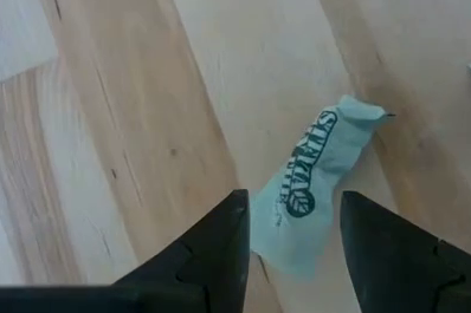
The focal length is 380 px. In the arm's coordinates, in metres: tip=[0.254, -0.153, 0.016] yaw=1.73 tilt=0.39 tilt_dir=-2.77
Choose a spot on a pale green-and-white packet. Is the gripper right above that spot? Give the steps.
Pale green-and-white packet: at (311, 180)
Where the gripper would land: (296, 207)
Gap right in the image ≈ 0.004 m
Gap up in the image ≈ 0.008 m
Image right, in the arm's axes = (cos(yaw), sin(yaw)) = (cos(1.73), sin(1.73)) = (-0.159, 0.987)
Image up, in the arm's axes = (-sin(yaw), cos(yaw)) = (-0.987, -0.159)
Move = gap right * image right + gap up * image up = 0.004 * (-0.159, 0.987) + 0.008 * (-0.987, -0.159) = (-0.009, 0.003) m
Goal = tip + move = (0.254, -0.153) + (-0.009, 0.003) = (0.245, -0.150) m
Length of the move = sqrt((-0.009)^2 + 0.003^2) = 0.009 m
Lined up (within 0.02 m)? 0.009 < 0.02, so yes
